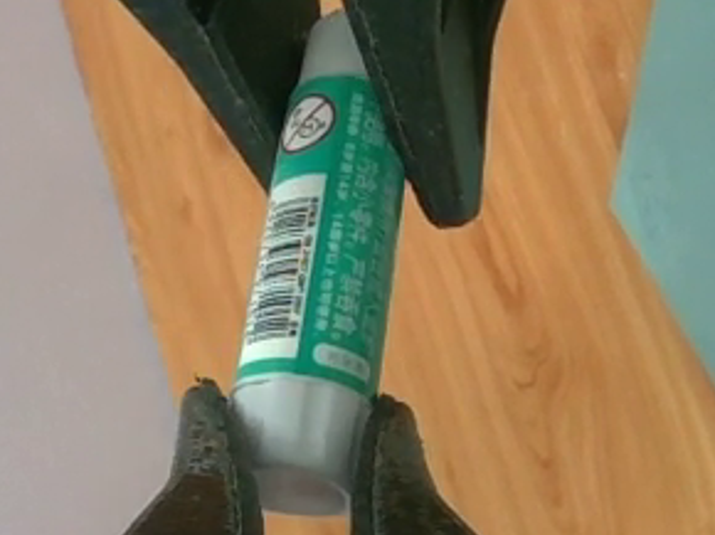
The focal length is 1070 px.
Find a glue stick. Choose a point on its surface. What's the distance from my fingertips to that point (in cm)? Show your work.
Where the fingertips would meet: pixel (315, 414), depth ~ 14.9 cm
Glue stick: pixel (331, 228), depth ~ 14.0 cm
Forward = object depth - fingertip depth = 14.0 - 14.9 = -0.9 cm
Right of the fingertips ~ 0.2 cm
Down from the fingertips ~ -2.5 cm
Total distance = sqrt(forward**2 + right**2 + down**2) = sqrt((-0.9)**2 + 0.2**2 + (-2.5)**2) = 2.7 cm
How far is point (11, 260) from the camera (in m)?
0.772
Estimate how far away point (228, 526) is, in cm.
9.6
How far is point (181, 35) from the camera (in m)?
0.144
